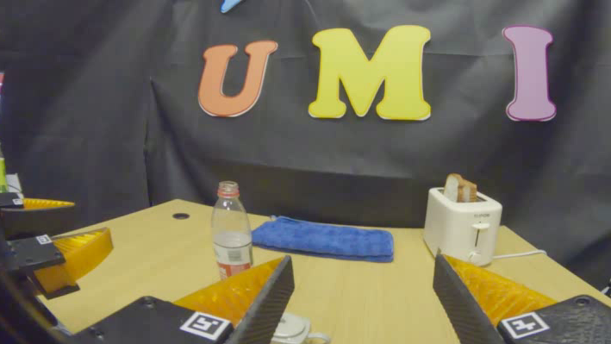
Input: From where this photo was taken, how far away is point (116,128)?
[A] 99 inches
[B] 20 inches
[C] 34 inches
[D] 58 inches
Output: C
Input: How far back from the lens is point (333,175)?
[A] 32 inches
[B] 17 inches
Output: A
Input: I want to know how far point (439,12) is from the camera.
[A] 85 inches
[B] 25 inches
[C] 14 inches
[D] 46 inches
Output: B
Input: So is point (500,251) further from the camera than 10 inches, would you say?
[A] Yes
[B] No
Output: A
Input: How far are point (116,128) and point (395,148) from each other?
[A] 104 inches
[B] 74 inches
[C] 53 inches
[D] 38 inches
Output: D
Input: Estimate the camera's range to point (491,96).
[A] 24 inches
[B] 38 inches
[C] 15 inches
Output: A
